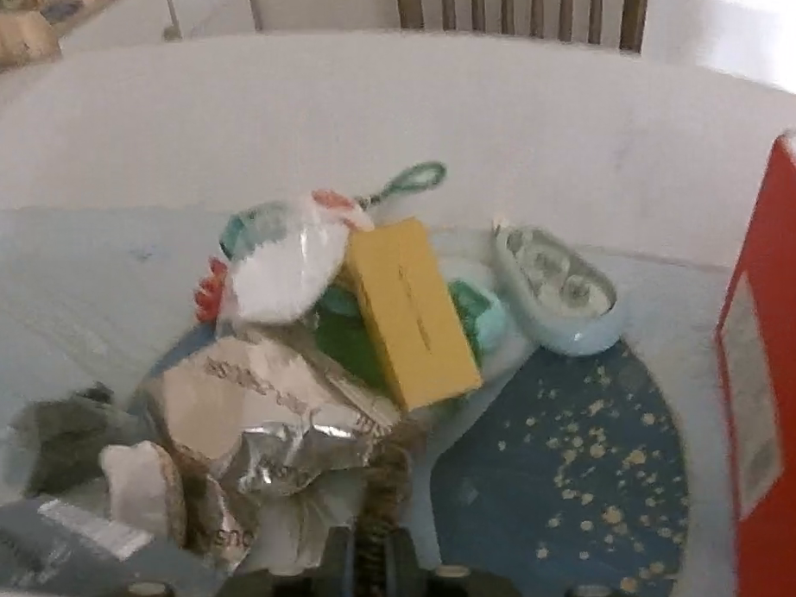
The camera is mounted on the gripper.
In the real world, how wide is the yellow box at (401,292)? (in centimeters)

Roughly 3.4 cm

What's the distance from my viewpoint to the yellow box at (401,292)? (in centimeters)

Roughly 24.3 cm

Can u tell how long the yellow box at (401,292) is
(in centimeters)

Roughly 7.2 cm

